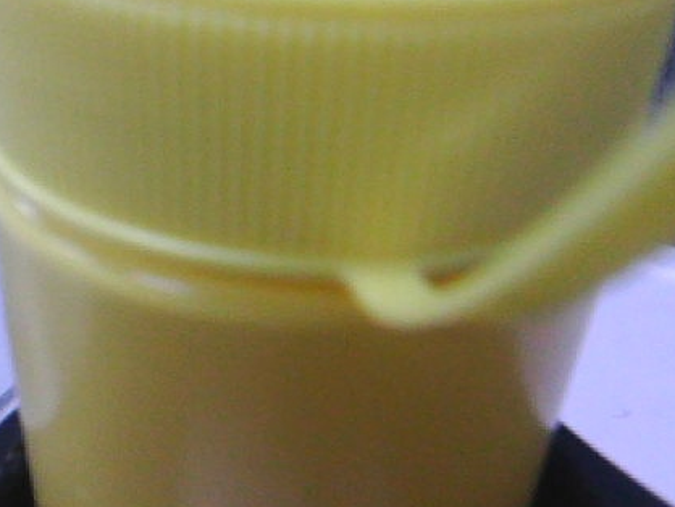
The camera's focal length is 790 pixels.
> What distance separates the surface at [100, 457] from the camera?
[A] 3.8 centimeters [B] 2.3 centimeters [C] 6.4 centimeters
C
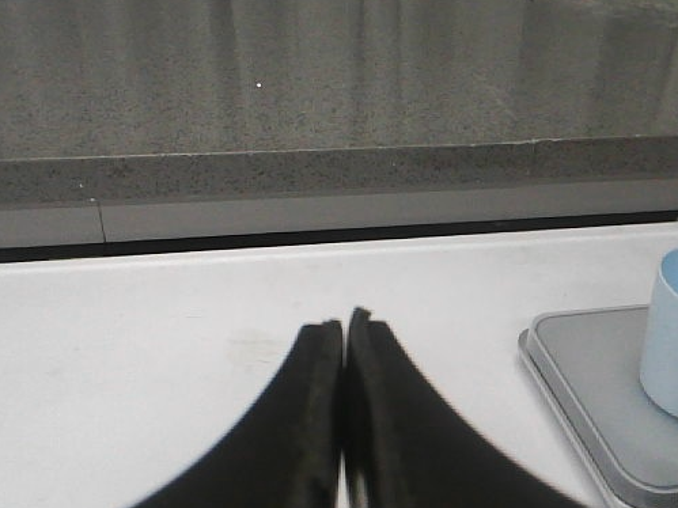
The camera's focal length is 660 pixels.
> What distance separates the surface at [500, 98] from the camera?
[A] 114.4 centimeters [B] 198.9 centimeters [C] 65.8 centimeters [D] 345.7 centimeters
C
